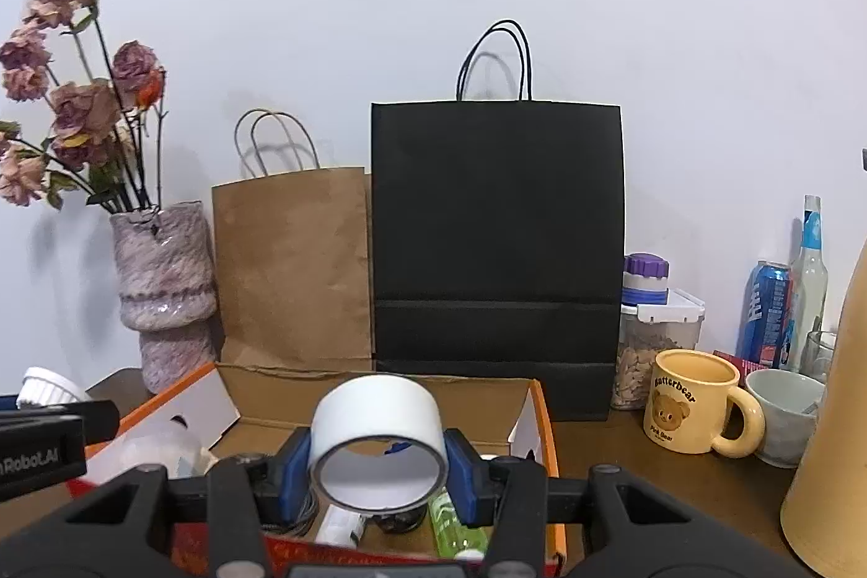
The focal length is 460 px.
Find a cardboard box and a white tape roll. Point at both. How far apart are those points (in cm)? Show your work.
Cardboard box: pixel (238, 409), depth: about 47.7 cm
White tape roll: pixel (375, 406), depth: about 12.7 cm
Difference across the image: about 16.5 cm
Depth difference = 47.7 - 12.7 = 35.0 cm
Total distance = sqrt(difference across the image^2 + depth difference^2) = sqrt(16.5^2 + 35.0^2) = 38.7 cm
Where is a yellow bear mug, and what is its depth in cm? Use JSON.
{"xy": [695, 389], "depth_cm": 34.6}
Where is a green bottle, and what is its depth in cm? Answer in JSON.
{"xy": [465, 543], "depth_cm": 26.2}
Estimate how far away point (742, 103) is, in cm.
41.3
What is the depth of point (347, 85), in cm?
50.8
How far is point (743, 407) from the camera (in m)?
0.31
